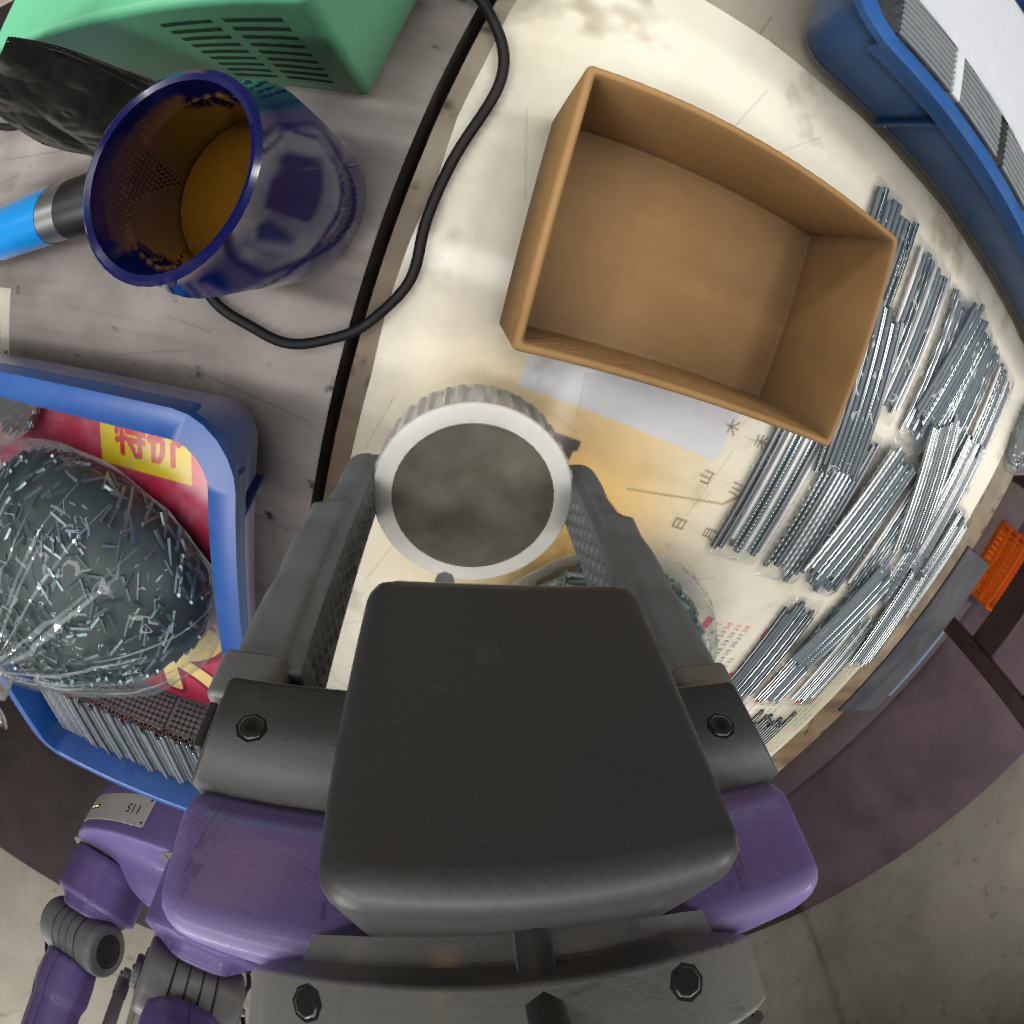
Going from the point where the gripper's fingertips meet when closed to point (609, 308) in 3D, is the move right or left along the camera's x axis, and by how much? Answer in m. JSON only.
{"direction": "right", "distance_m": 0.056}

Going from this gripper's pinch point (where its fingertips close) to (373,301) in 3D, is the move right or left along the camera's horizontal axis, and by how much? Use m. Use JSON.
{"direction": "left", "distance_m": 0.043}

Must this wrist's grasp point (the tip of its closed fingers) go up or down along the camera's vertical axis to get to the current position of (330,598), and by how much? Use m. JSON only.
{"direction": "down", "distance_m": 0.031}

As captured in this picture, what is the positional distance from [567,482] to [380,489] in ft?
0.202

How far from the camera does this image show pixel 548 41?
11.8 centimetres

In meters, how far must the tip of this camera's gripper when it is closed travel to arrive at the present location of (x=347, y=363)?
0.092

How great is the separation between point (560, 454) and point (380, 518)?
64 millimetres

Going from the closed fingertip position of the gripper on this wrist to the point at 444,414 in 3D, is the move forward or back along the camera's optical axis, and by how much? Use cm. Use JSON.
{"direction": "back", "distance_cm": 3.2}

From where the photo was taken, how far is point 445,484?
0.147m

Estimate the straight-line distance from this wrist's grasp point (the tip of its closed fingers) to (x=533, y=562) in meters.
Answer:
0.090

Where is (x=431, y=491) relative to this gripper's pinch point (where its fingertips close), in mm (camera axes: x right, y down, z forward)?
(-11, 5, -20)

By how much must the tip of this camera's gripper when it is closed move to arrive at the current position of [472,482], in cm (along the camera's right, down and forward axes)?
(0.2, 0.2, -2.0)

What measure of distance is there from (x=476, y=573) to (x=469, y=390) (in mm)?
65

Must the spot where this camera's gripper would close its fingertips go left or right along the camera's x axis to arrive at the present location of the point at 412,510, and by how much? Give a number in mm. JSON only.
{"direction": "left", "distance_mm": 18}

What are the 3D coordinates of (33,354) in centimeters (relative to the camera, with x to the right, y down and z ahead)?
(-27.2, -8.9, 14.8)

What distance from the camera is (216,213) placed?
115mm

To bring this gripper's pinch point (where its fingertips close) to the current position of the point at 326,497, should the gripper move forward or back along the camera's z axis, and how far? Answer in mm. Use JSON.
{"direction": "forward", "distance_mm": 47}

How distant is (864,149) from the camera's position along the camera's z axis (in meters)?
0.137

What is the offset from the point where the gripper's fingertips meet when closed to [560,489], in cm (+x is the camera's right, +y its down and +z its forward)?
(3.1, 0.4, -1.5)

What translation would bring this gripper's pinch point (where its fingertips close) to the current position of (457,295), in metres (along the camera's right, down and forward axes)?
(-0.008, -0.077, 0.007)
